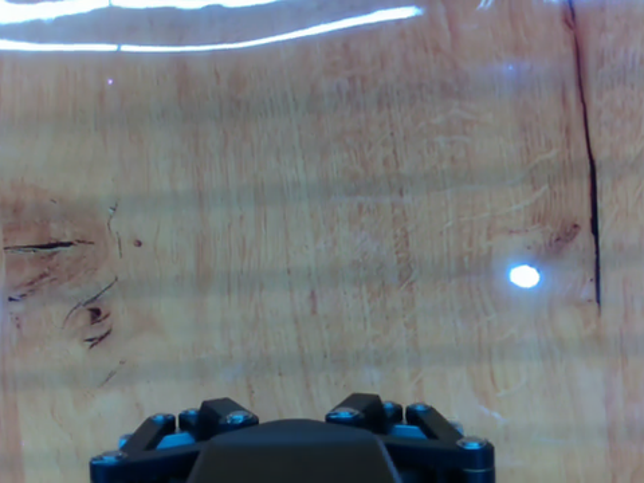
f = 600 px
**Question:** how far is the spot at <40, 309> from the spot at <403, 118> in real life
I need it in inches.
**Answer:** roughly 7.6 in

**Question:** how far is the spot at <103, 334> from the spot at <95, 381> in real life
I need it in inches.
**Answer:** roughly 0.9 in

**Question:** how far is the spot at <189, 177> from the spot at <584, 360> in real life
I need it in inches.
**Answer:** roughly 7.8 in

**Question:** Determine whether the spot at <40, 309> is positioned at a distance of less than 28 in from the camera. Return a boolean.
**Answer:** true

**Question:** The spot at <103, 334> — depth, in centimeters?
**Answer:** roughly 28.5 cm

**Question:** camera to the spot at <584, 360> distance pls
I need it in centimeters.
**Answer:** roughly 28.1 cm

